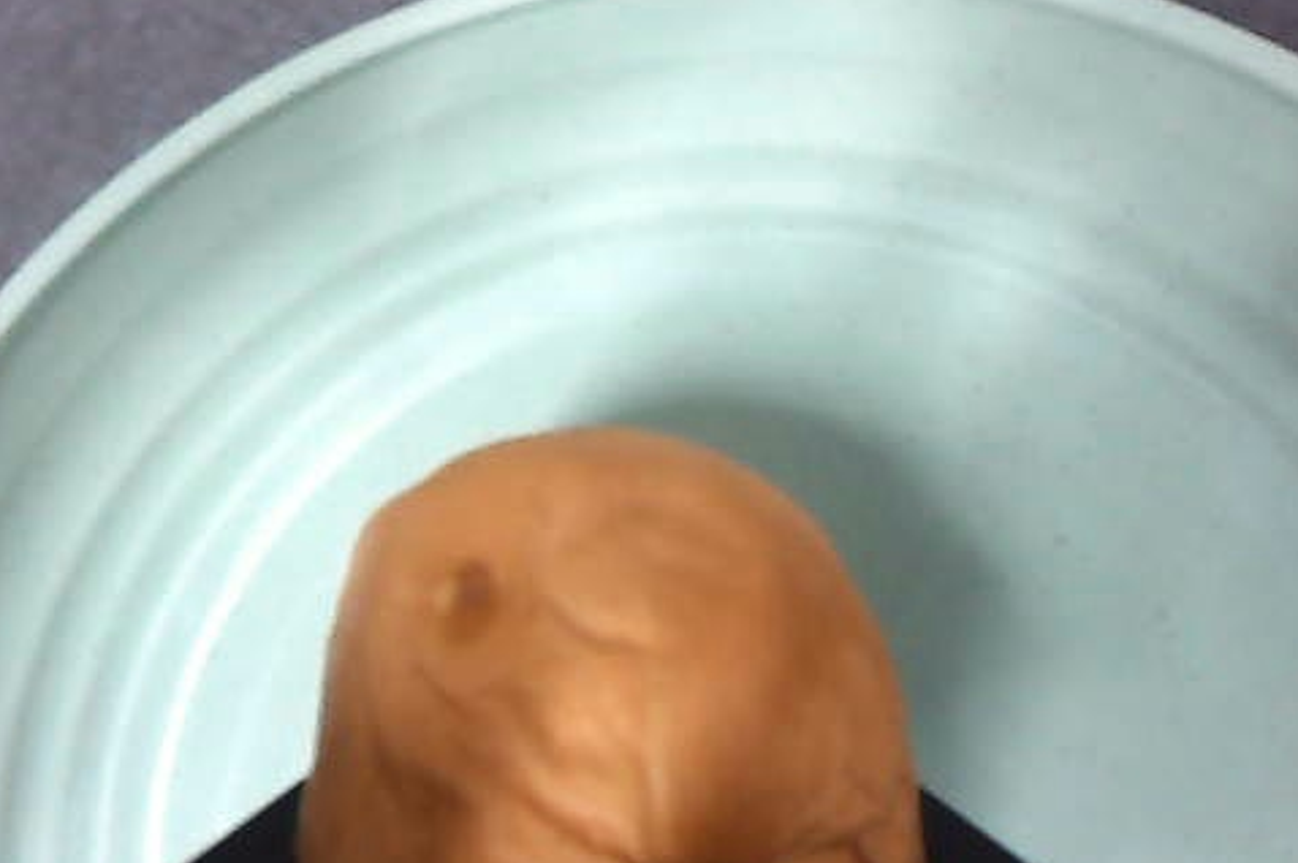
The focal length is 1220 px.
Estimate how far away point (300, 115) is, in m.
0.122
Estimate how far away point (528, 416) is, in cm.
13.3
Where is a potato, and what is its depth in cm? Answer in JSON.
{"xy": [615, 861], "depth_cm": 7.7}
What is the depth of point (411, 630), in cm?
9.0
